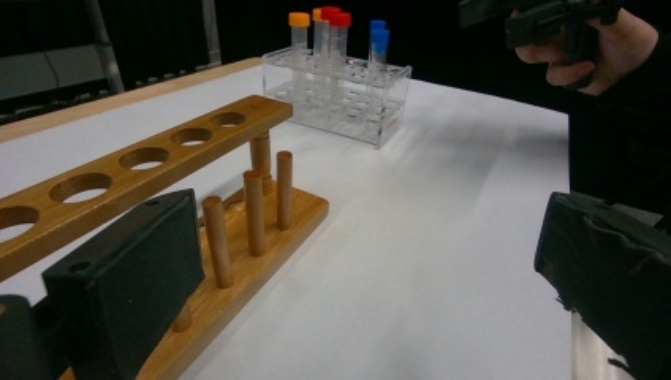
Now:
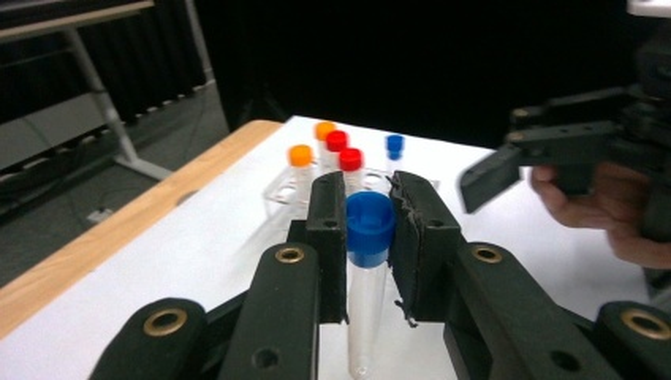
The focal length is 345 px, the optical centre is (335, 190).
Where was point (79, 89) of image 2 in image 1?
[86, 40]
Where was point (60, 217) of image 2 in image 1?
hidden
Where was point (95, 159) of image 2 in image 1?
hidden
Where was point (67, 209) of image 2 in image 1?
hidden
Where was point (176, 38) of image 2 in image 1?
[185, 14]
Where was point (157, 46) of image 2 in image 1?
[166, 18]
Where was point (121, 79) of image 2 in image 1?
[125, 43]
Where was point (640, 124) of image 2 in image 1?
out of view
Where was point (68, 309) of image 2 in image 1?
[75, 130]
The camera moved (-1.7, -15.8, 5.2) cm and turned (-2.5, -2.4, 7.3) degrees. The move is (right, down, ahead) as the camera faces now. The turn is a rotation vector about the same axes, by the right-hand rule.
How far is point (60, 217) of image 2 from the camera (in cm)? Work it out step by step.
In image 1: hidden, so can't triangulate
Depth by eye ≈ 144.9 cm
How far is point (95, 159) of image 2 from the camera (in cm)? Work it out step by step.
In image 1: hidden, so can't triangulate
Depth by eye ≈ 181.0 cm
